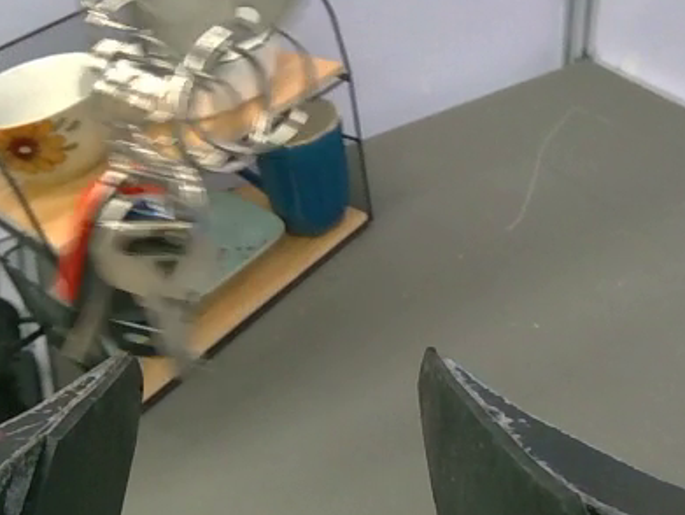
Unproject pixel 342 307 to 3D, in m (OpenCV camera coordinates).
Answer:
(-0.001, 0.044, 0.603)

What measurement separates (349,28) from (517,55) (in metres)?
0.251

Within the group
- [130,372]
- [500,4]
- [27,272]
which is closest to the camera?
[130,372]

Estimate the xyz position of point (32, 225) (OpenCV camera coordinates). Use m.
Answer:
(-0.208, -0.022, 0.447)

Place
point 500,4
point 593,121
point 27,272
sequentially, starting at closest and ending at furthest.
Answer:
point 27,272 < point 593,121 < point 500,4

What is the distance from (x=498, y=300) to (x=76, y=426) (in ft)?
1.683

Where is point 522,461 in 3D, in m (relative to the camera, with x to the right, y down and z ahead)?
(0.024, 0.028, 0.093)

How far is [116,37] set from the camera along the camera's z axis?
0.150 metres

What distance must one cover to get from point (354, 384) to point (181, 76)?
42.6 centimetres

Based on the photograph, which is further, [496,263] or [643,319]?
[496,263]

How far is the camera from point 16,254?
1.868 feet

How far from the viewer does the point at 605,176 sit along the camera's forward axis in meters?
0.701

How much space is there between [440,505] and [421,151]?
0.675 m

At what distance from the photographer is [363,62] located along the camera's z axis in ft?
2.715

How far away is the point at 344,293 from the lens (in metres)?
0.617

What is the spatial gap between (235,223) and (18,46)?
9.53 inches

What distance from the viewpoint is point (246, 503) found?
1.525ft

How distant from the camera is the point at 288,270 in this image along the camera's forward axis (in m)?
0.632

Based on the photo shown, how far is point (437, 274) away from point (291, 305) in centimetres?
13.3

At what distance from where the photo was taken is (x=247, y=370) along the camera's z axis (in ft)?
1.838

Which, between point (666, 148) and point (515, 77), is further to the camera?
point (515, 77)

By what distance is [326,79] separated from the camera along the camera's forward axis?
57.6 cm

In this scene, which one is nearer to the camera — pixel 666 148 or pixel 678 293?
pixel 678 293
